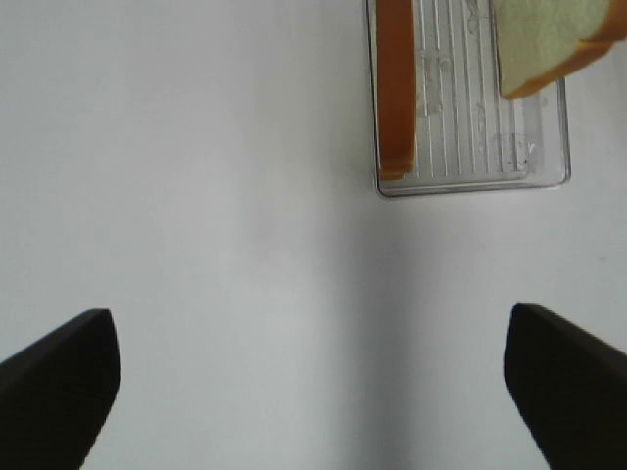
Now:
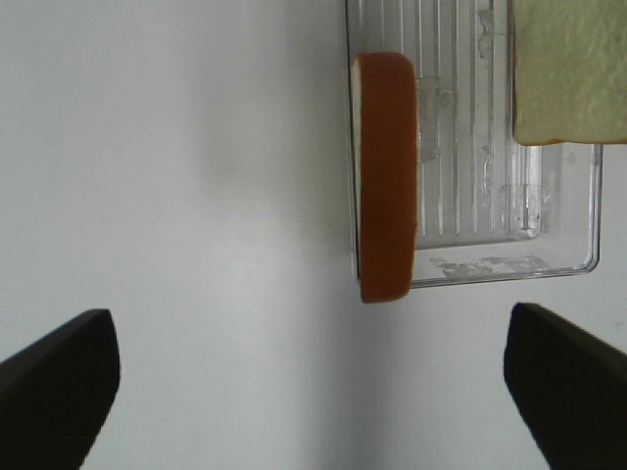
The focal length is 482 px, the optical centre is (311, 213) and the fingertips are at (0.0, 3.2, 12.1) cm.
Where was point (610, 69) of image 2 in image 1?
[555, 9]
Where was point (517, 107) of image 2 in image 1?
[501, 69]
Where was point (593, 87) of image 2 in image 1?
[547, 28]
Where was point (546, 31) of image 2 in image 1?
[514, 3]
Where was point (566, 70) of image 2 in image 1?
[529, 23]
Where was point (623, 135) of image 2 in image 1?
[568, 54]
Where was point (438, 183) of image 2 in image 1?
[442, 132]
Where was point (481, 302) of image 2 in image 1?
[481, 230]
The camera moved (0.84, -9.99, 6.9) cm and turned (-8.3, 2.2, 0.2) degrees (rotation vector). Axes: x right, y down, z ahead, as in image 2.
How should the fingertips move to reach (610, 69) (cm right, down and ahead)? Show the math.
Same point in image 1: (555, 9)
Lens distortion: small
Without the rotation = (555, 9) rotated by (8.3, -2.2, -0.2) degrees = (549, -75)
Parallax in y = -75 - 69 = -144 px
Pixels from centre = -75 - 213 = -288 px
Depth = (focal length × move down - pixels from centre × move ahead) / parallax = (482 × (-9.99) - (-288) × 6.9) / (-144) = (-4815.18 - (-1987.2)) / (-144) = -2827.98 / (-144) = 19.6 cm
Right of the camera = (x - centre x) × depth / focal length = (610 - 311) × 19.6 / 482 = 12.2 cm
Down from the camera = (y - centre y) × depth / focal length = (69 - 213) × 19.6 / 482 = -5.9 cm
From the fingertips = (right, down, depth) - fingertips = (12.2, -5.9, 19.6) - (0.0, 3.2, 12.1) = (12.2, -9.1, 7.5) cm
Between the fingers? no
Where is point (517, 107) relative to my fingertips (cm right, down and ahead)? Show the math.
Same point in image 1: (501, 69)
Lens distortion: small
Without the rotation = (501, 69) rotated by (8.3, -2.2, -0.2) degrees = (489, -9)
Parallax in y = -9 - 107 = -116 px
Pixels from centre = -9 - 213 = -222 px
Depth = (focal length × move down - pixels from centre × move ahead) / parallax = (482 × (-9.99) - (-222) × 6.9) / (-116) = (-4815.18 - (-1531.8)) / (-116) = -3283.38 / (-116) = 28.3 cm
Right of the camera = (x - centre x) × depth / focal length = (517 - 311) × 28.3 / 482 = 12.1 cm
Down from the camera = (y - centre y) × depth / focal length = (107 - 213) × 28.3 / 482 = -6.2 cm
From the fingertips = (right, down, depth) - fingertips = (12.1, -6.2, 28.3) - (0.0, 3.2, 12.1) = (12.1, -9.4, 16.2) cm
Between the fingers? no
